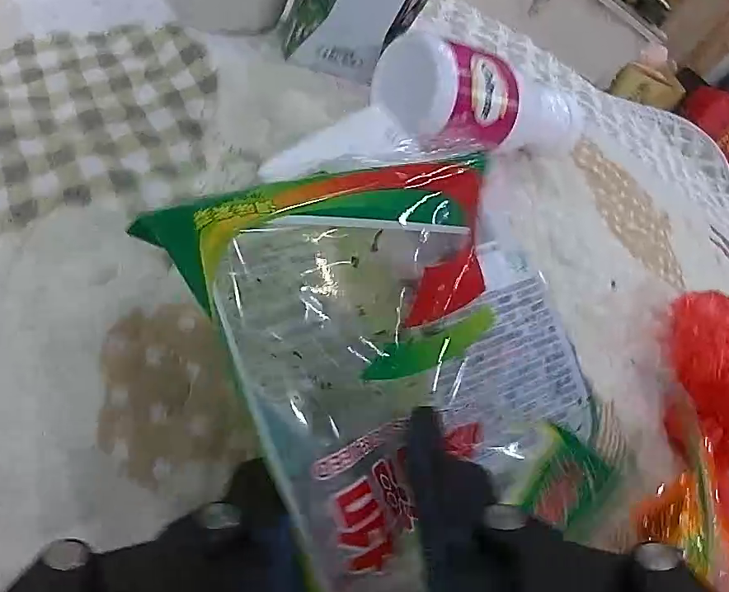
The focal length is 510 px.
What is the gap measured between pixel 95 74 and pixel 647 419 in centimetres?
26.1

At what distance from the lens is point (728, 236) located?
0.401m

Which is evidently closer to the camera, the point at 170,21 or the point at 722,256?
the point at 170,21

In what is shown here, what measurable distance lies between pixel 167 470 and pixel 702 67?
2.326 meters

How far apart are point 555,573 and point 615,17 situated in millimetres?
1750

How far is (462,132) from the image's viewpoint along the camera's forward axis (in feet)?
0.644

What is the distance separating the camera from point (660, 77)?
57.60 inches

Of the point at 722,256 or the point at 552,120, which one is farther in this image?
the point at 722,256

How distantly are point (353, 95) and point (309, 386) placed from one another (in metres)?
0.157

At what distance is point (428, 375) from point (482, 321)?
0.072 ft

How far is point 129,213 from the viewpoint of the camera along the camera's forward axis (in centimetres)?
13.7

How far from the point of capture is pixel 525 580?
0.204ft

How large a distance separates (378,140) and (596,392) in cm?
12.6

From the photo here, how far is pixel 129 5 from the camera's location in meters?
0.181

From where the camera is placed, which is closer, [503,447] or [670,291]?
[503,447]

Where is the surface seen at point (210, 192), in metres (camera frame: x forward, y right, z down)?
(0.155, -0.049, -0.033)

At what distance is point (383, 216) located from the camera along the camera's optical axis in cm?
11.7

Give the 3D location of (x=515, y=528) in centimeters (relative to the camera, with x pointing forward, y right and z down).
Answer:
(7.4, 2.5, 3.8)

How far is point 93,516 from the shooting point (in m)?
0.094

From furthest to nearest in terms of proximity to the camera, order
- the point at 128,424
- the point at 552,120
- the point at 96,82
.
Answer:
the point at 552,120, the point at 96,82, the point at 128,424

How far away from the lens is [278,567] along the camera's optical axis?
0.071m

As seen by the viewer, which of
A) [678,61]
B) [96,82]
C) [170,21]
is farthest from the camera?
[678,61]

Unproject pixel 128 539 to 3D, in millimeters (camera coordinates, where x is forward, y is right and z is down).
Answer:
(96, -53, 54)
